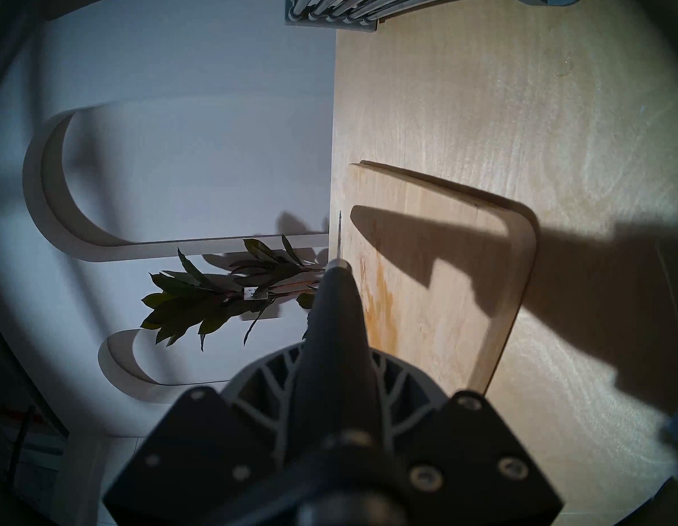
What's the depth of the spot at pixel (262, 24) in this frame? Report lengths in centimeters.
101.6 cm
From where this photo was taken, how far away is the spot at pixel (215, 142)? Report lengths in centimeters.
136.7 cm
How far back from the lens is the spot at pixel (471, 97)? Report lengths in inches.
5.5 in
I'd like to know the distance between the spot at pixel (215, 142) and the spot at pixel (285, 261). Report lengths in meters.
0.725 m
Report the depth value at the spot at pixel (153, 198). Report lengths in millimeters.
1424 mm
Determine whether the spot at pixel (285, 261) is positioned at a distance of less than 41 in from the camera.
No
